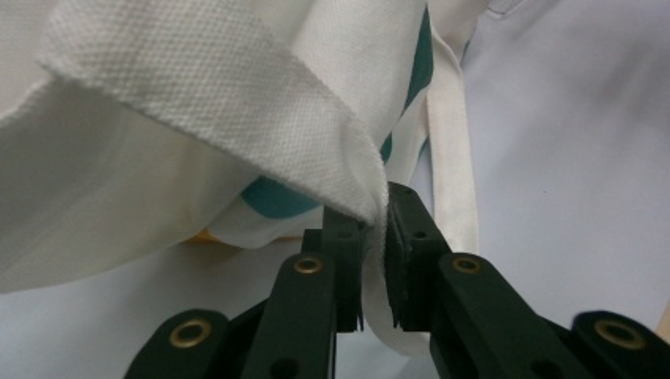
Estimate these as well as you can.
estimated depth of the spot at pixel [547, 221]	21 cm
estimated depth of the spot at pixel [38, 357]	15 cm
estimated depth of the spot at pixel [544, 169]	22 cm
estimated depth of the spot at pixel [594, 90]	26 cm
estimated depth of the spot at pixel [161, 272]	17 cm
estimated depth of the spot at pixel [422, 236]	8 cm
